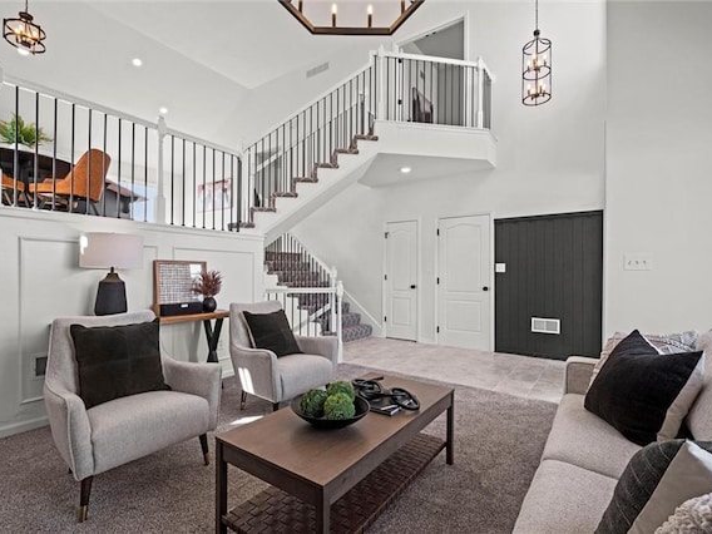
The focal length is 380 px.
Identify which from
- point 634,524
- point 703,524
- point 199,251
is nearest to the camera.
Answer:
point 703,524

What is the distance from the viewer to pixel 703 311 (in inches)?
116

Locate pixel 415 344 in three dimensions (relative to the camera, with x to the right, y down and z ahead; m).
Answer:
(0.94, 1.21, 5.98)

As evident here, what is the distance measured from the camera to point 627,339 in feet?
6.52

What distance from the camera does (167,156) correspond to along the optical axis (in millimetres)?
8076

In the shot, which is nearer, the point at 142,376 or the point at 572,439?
the point at 572,439

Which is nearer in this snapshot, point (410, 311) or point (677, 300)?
point (677, 300)

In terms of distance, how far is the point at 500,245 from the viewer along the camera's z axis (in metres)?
5.44

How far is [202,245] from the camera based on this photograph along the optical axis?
12.8ft

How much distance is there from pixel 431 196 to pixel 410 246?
88 centimetres

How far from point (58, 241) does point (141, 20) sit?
4575mm

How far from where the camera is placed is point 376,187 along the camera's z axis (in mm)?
6655

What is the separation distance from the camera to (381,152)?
4.80 metres

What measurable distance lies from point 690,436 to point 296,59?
765cm

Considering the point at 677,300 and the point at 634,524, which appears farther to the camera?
the point at 677,300

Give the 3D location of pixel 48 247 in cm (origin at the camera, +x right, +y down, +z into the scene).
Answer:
(-228, -14, 283)

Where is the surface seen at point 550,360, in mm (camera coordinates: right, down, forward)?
(2551, 1221, 4968)

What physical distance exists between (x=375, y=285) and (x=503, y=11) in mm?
4537

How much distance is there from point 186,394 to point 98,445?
0.53 meters

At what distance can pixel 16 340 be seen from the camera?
2.67 meters

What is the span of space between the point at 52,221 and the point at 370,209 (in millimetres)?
4721

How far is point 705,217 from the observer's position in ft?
9.61

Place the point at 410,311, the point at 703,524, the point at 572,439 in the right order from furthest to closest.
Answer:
the point at 410,311 > the point at 572,439 > the point at 703,524
